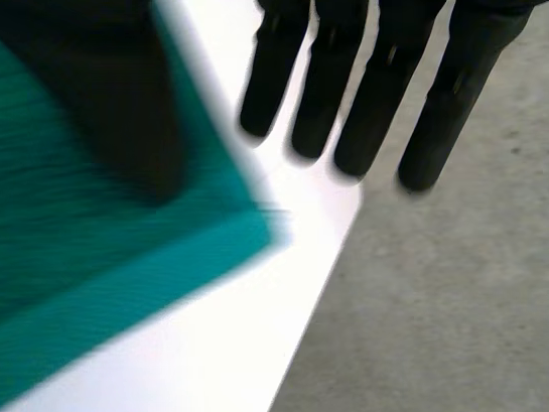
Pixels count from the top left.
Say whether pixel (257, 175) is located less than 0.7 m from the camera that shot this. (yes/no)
yes

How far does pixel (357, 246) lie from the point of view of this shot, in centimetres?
65.2 cm

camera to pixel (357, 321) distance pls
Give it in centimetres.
71.4 cm

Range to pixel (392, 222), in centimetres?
61.1 cm

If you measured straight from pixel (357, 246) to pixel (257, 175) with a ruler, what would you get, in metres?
0.378 m

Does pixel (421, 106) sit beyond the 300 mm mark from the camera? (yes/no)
yes

